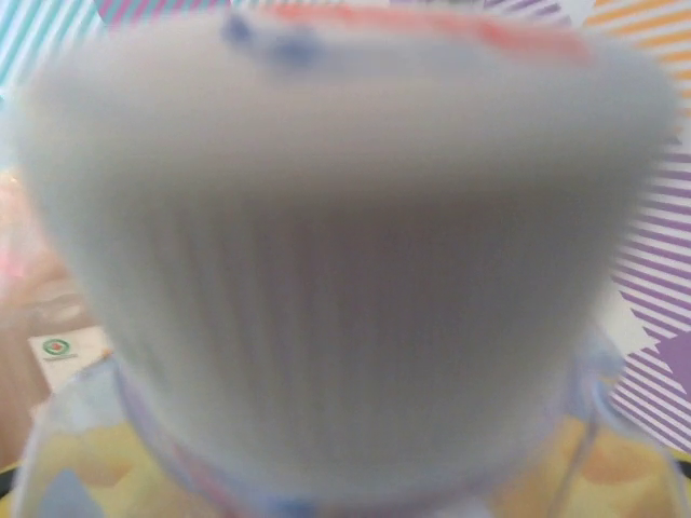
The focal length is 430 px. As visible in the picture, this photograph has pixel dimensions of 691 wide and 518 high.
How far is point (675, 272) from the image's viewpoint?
0.231m

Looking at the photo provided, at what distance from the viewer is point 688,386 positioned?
24.0cm

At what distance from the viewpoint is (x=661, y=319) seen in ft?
0.807

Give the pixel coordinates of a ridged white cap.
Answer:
(335, 248)

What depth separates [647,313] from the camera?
25.3cm

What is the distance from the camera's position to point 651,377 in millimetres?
260

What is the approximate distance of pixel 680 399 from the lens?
9.69 inches

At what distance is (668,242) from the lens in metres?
0.229
